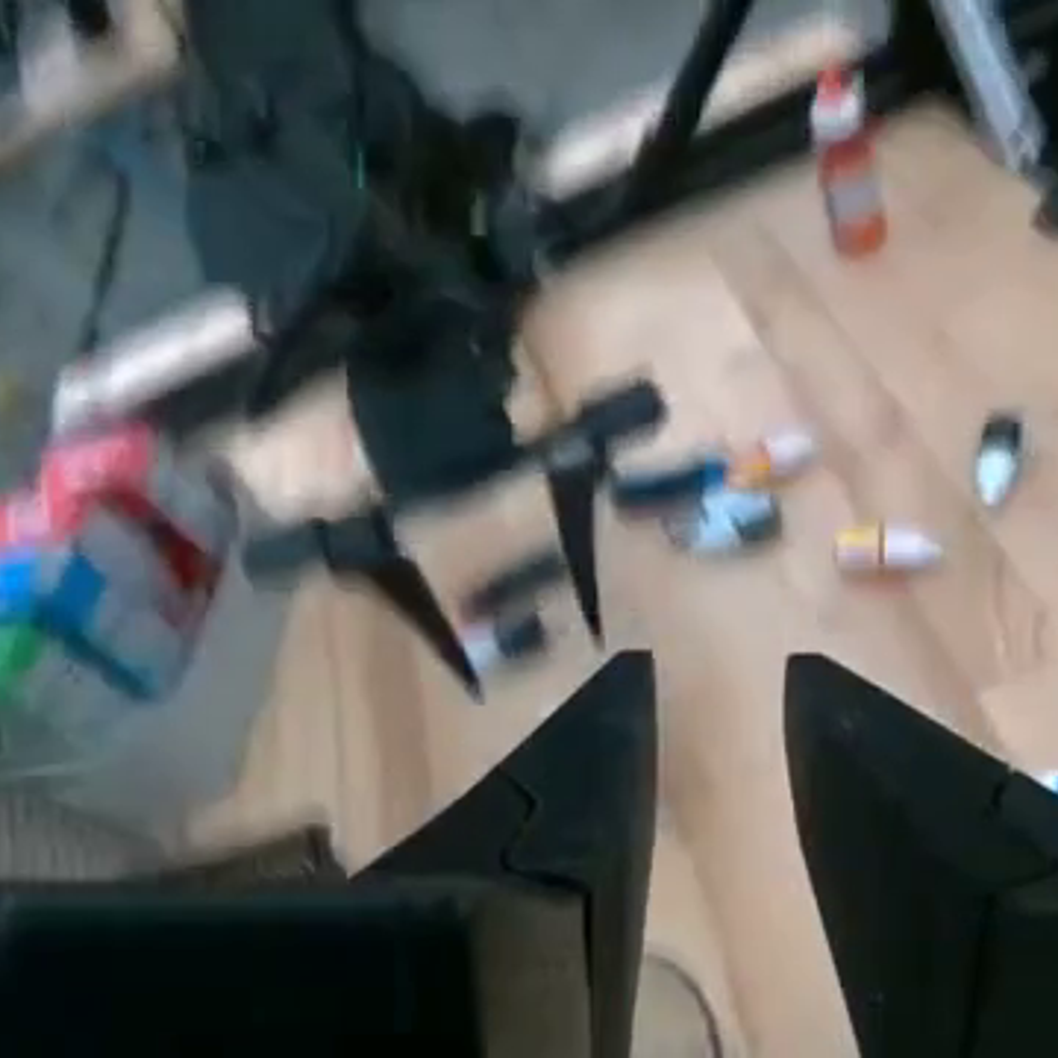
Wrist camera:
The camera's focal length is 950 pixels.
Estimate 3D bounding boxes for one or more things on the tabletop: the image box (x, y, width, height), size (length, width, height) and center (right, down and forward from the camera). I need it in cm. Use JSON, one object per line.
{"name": "small white orange bottle", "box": [835, 523, 108, 50], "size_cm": [4.7, 1.8, 1.8], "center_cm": [17.1, 1.1, 43.7]}

